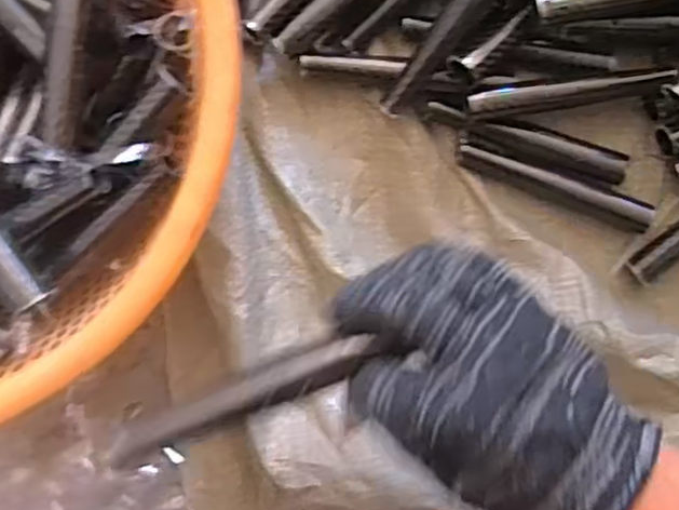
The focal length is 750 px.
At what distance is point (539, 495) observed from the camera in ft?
0.918

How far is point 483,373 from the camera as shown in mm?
275

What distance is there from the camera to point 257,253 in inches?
20.02

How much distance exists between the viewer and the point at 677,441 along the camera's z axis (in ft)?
1.545

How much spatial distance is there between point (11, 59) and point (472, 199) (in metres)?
0.309

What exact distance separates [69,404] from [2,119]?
0.190 meters

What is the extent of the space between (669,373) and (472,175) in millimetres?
191

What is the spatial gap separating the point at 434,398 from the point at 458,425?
13 mm

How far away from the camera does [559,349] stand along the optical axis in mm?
295

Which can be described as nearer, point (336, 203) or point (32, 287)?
point (32, 287)

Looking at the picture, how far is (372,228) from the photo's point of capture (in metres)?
0.527

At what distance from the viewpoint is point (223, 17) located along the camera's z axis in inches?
15.96

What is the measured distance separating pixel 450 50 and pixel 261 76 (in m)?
0.133

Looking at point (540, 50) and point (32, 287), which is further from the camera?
point (540, 50)

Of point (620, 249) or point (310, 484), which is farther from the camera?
point (620, 249)

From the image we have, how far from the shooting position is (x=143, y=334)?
54.3 cm

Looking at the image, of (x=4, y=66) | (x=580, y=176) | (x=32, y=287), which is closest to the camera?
(x=32, y=287)

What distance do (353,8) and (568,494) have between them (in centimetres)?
35.4

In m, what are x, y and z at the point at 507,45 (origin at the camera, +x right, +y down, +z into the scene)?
(0.114, -0.141, 0.490)

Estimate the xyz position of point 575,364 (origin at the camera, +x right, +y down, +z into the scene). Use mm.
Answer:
(97, 45, 298)

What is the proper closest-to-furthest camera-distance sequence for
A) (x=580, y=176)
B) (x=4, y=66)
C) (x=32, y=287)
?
(x=32, y=287), (x=4, y=66), (x=580, y=176)

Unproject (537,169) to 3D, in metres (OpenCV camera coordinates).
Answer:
(0.141, -0.061, 0.518)

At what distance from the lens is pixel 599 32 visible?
1.606ft
